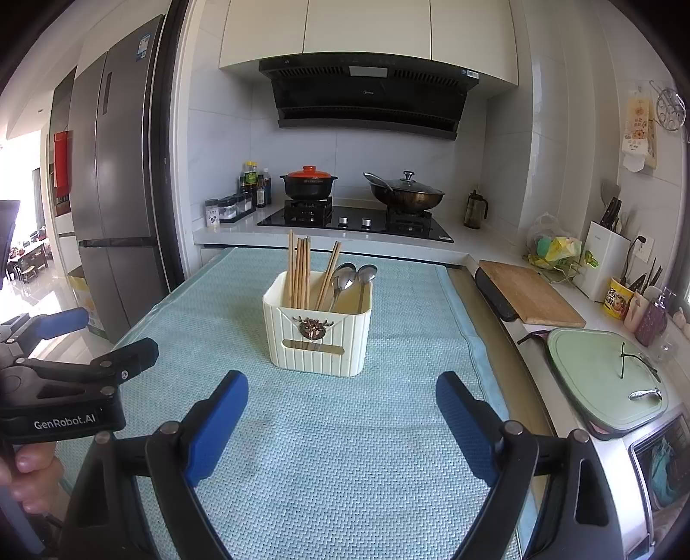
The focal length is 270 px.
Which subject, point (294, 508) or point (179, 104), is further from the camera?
point (179, 104)

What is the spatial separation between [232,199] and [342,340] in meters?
0.913

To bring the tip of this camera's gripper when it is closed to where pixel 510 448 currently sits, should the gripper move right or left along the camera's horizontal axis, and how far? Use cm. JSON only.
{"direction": "right", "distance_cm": 5.4}

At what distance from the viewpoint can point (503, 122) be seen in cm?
82.8

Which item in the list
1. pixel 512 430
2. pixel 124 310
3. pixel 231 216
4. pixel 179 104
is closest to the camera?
pixel 512 430

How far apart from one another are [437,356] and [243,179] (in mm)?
1185

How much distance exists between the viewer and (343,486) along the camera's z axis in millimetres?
261

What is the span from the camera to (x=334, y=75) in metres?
0.850

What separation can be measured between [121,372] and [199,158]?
1.043 m

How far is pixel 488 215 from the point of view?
107.8cm

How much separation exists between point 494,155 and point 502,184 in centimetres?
18.7

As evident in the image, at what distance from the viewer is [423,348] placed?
1.608ft

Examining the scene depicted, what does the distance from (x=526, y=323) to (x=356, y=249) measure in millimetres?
575

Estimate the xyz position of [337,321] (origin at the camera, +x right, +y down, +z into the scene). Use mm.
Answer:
(-6, 32, 368)

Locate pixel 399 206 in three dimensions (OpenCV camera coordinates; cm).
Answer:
(23.2, -36.2, 99.3)

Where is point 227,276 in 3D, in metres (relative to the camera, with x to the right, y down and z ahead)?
(-0.328, -0.063, 0.716)

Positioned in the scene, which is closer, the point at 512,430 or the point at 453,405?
the point at 512,430

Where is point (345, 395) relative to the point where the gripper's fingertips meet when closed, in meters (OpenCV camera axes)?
(0.005, 0.113, 0.258)

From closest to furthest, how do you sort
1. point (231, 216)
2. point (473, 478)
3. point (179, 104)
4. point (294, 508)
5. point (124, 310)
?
1. point (294, 508)
2. point (473, 478)
3. point (179, 104)
4. point (231, 216)
5. point (124, 310)

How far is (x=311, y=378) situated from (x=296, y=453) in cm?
13.7

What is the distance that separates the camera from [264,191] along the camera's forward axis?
126.0 cm

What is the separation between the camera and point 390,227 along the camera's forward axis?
1015 mm

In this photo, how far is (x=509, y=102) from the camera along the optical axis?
28.73 inches

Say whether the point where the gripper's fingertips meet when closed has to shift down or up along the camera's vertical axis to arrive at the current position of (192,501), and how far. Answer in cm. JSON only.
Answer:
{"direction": "down", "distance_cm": 1.7}

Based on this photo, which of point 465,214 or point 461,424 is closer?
point 461,424

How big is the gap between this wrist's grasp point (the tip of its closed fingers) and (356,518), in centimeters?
23.3

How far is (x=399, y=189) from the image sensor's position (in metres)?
0.915
